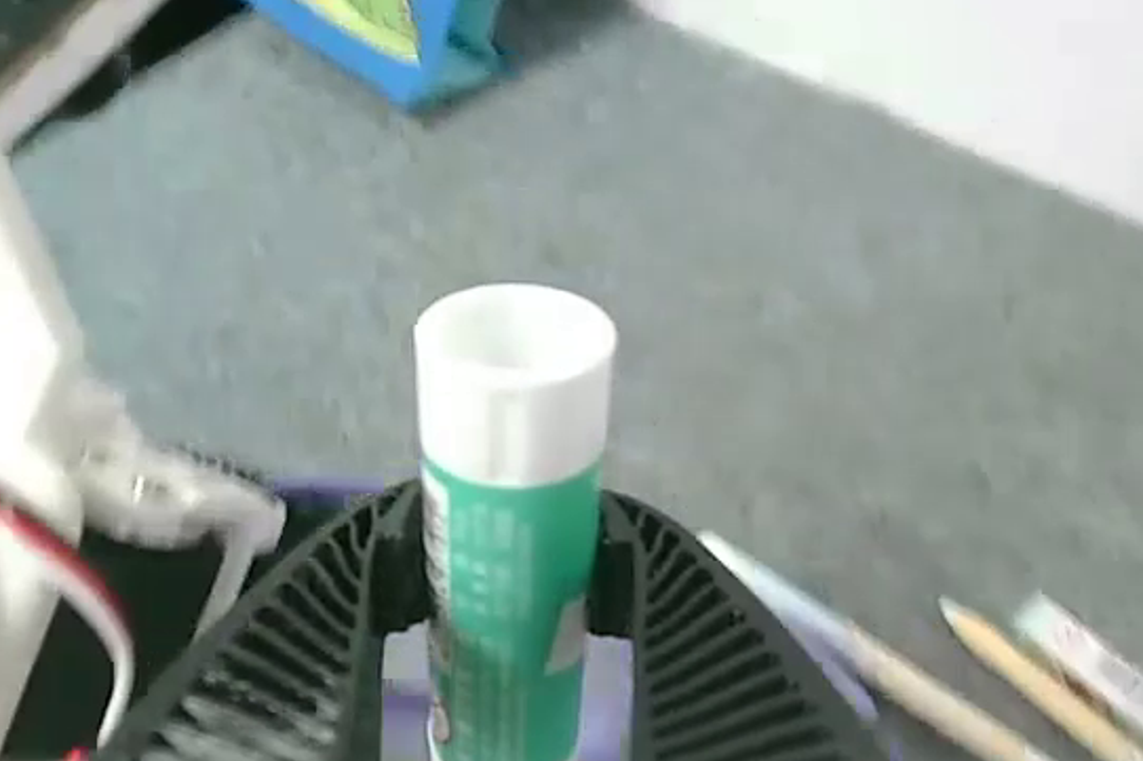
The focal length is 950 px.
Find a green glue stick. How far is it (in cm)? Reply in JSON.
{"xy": [505, 654], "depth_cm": 12.0}
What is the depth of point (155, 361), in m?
0.484
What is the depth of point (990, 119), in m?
0.477
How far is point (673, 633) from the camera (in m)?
0.101
